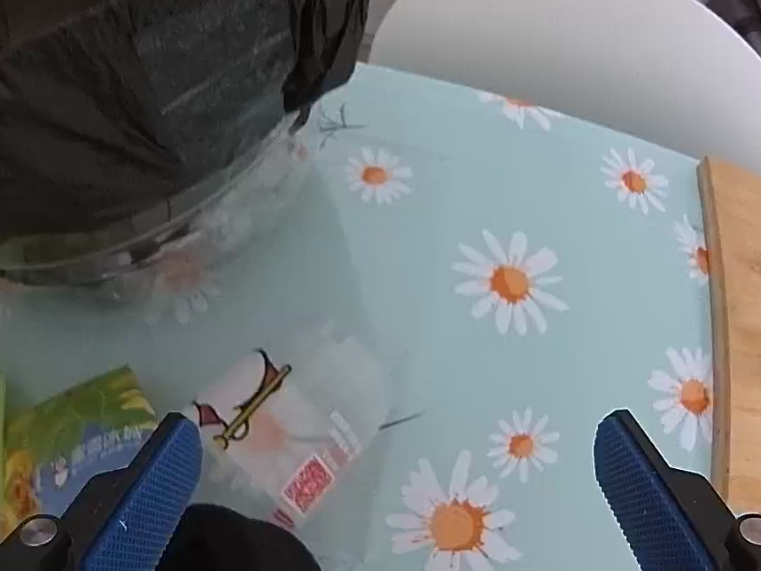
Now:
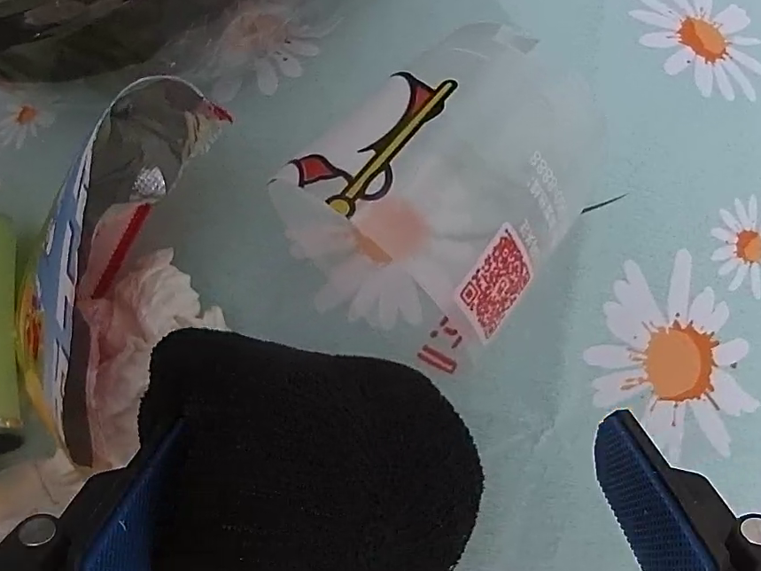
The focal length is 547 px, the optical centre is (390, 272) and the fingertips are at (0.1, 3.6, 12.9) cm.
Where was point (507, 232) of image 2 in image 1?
[313, 458]
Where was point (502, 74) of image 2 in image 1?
[320, 362]
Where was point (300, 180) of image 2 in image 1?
[199, 421]
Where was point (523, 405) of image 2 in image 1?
[341, 549]
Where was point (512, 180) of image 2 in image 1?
[317, 429]
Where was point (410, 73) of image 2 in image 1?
[266, 353]
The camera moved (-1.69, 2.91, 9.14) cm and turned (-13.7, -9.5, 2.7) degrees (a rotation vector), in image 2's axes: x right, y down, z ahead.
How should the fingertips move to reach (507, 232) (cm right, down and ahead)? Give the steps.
Match in image 1: (313, 458)
Lens distortion: small
Corrected for the turn = (313, 458) rotated by (13.7, 9.5, -2.7) degrees = (411, 321)
Disparity in x = 411 − 507 = -96 px
Pixels from centre = 411 − 390 = 21 px
Depth = (focal length × move right − pixels from centre × move ahead) / disparity = (547 × (-1.69) − 21 × 9.14) / (-96) = (-924.43 − 191.94) / (-96) = -1116.37 / (-96) = 11.6 cm
Right of the camera = (x − centre x) × depth / focal length = (507 − 390) × 11.6 / 547 = 2.5 cm
Down from the camera = (y − centre y) × depth / focal length = (232 − 272) × 11.6 / 547 = -0.8 cm
From the fingertips = (right, down, depth) − fingertips = (2.5, -0.8, 11.6) − (0.1, 3.6, 12.9) = (2.4, -4.4, -1.3) cm
Would the fingertips close on that exact spot? no
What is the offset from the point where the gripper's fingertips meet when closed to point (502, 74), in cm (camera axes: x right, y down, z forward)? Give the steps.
Match in image 1: (320, 362)
Lens distortion: too large to triangulate
Estimated depth ≈ 11.5 cm
Right of the camera ≈ 2.5 cm
Down from the camera ≈ -4.4 cm
From the fingertips = (right, down, depth) − fingertips = (2.5, -4.4, 11.5) − (0.1, 3.6, 12.9) = (2.4, -8.0, -1.4) cm
Would the fingertips close on that exact spot? no
